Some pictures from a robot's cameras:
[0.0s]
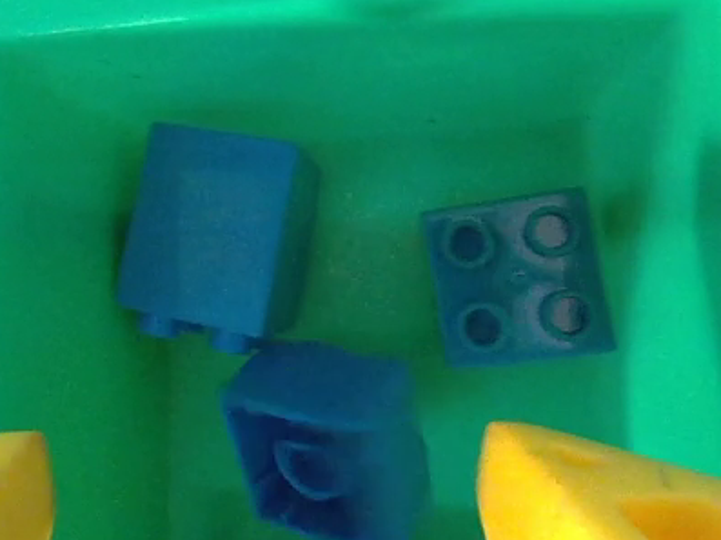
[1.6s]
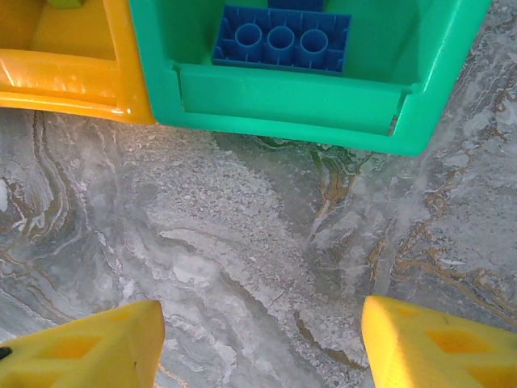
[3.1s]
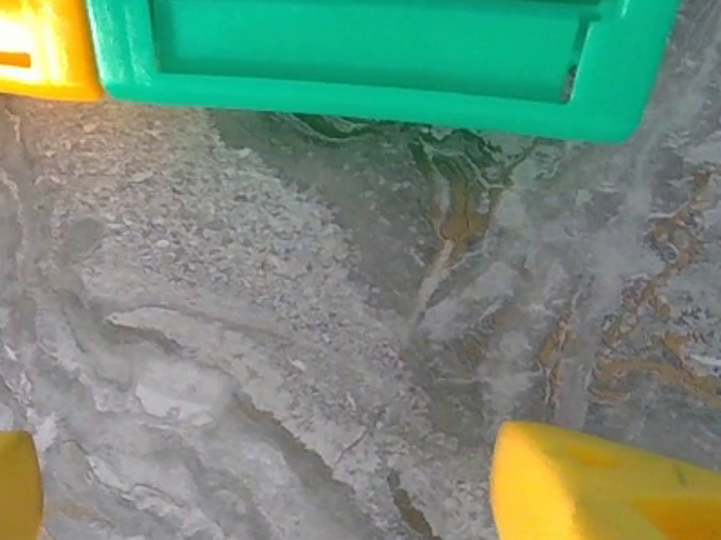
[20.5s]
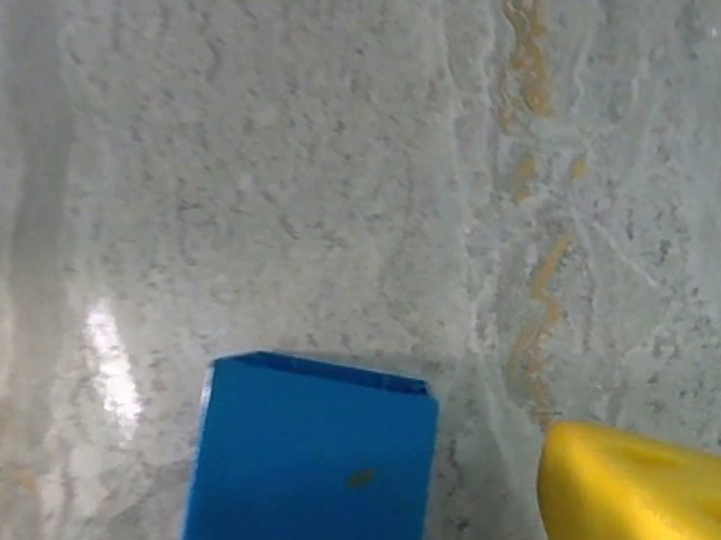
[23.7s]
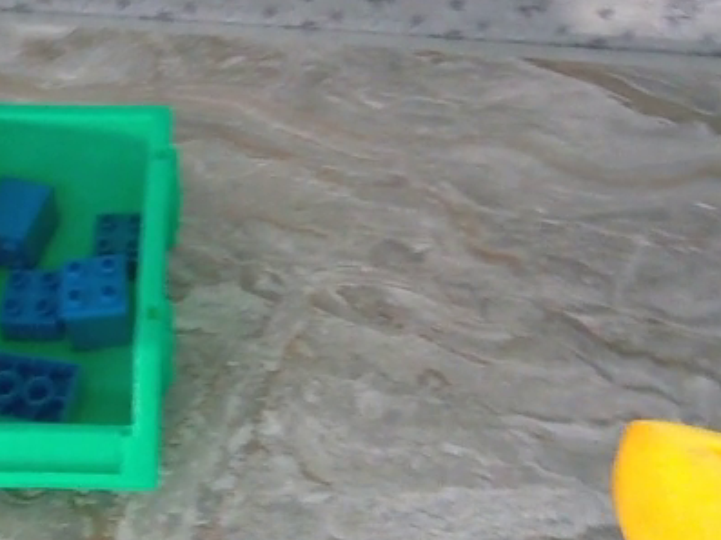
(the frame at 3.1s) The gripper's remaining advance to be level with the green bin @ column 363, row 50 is 3.2 inches.
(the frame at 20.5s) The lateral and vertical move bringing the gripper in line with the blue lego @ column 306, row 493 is 0.2 inches to the right and 0.2 inches down.
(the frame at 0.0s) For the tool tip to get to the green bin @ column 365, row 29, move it 0.6 inches to the right, 1.9 inches up and 1.4 inches forward.
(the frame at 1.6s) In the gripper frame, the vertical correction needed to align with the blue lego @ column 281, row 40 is 2.9 inches up.
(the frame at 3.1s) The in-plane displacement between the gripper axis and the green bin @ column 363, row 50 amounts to 0.9 inches to the right and 1.4 inches up.
